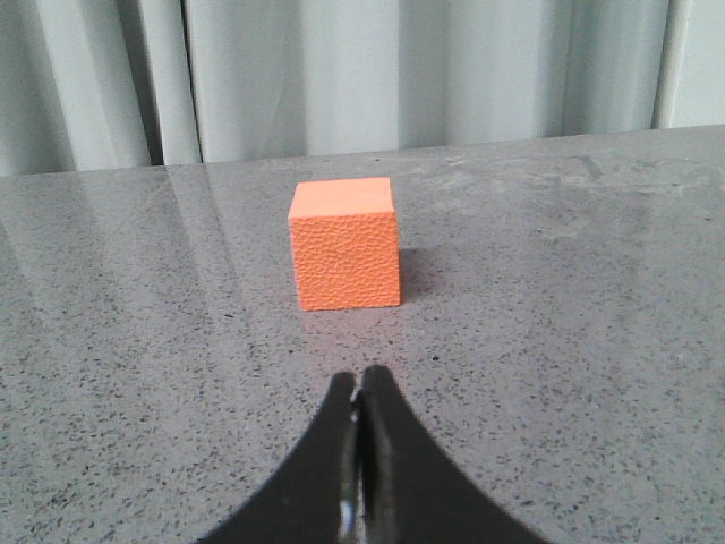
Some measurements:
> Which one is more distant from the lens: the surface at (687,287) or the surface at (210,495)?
surface at (687,287)
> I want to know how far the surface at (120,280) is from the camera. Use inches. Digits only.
15.0
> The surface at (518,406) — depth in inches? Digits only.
9.5
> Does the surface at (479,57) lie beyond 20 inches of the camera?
yes
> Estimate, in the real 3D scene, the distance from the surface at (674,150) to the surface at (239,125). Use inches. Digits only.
18.3
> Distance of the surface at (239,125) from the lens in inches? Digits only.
25.3
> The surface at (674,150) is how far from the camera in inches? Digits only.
22.4
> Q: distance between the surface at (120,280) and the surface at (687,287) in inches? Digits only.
14.0
